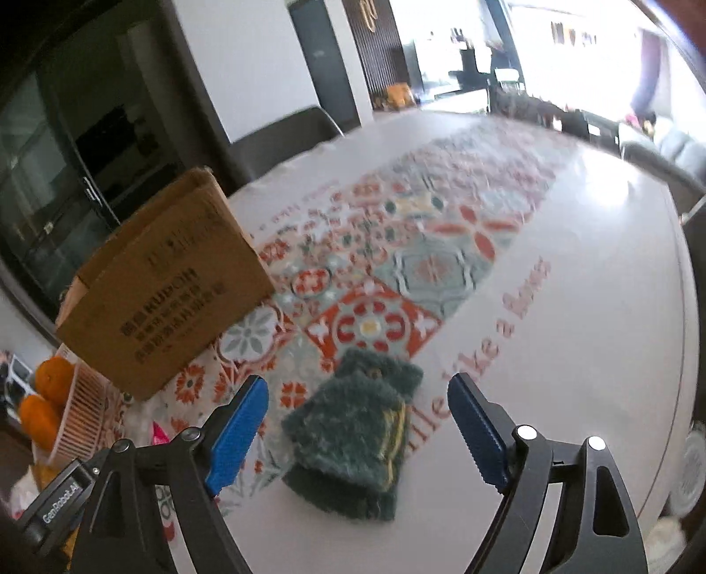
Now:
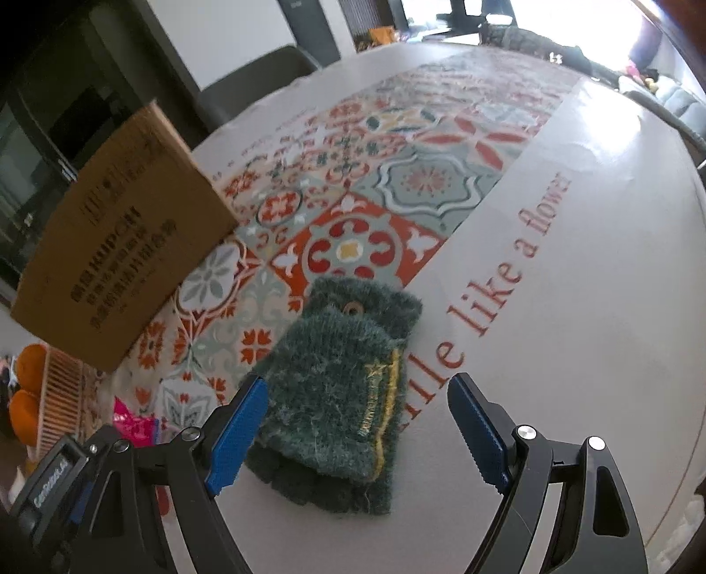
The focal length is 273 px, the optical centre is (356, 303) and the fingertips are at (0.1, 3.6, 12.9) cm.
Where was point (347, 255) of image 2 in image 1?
[368, 331]
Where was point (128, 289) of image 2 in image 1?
[175, 333]
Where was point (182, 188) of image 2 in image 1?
[233, 258]
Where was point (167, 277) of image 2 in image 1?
[210, 328]
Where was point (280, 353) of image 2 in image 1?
[319, 402]
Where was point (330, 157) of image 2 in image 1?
[354, 239]
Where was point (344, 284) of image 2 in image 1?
[368, 355]
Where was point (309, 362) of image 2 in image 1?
[343, 409]
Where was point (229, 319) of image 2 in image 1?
[269, 372]
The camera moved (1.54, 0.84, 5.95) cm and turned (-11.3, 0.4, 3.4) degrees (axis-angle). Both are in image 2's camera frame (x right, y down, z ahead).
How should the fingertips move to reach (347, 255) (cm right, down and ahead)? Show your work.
In image 1: (368, 331)
Lens distortion: small
Without the rotation = (368, 331) rotated by (11.3, -0.4, -3.4) degrees = (366, 276)
Parallax in y = 276 - 255 = 21 px
Pixels from centre = 276 - 303 = -27 px
Depth = (focal length · move down - pixels from centre · move ahead) / parallax = (273 · 0.84 - (-27) · 5.95) / 21 = (229.32 - (-160.65)) / 21 = 389.97 / 21 = 18.6 cm
Right of the camera = (x - centre x) · depth / focal length = (347 - 356) · 18.6 / 273 = -0.6 cm
Down from the camera = (y - centre y) · depth / focal length = (255 - 303) · 18.6 / 273 = -3.3 cm
Offset = (right, down, depth) - fingertips = (-0.6, -3.3, 18.6) - (0.1, 3.6, 12.9) = (-0.7, -6.9, 5.7) cm
Would closing now pinch that exact spot? no
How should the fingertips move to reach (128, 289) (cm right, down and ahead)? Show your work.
In image 1: (175, 333)
Lens distortion: too large to triangulate
Depth ≈ 18.2 cm
Right of the camera ≈ -20.8 cm
Down from the camera ≈ -1.3 cm
Offset = (right, down, depth) - fingertips = (-20.8, -1.3, 18.2) - (0.1, 3.6, 12.9) = (-20.9, -4.9, 5.3) cm
Would closing now pinch that exact spot? no
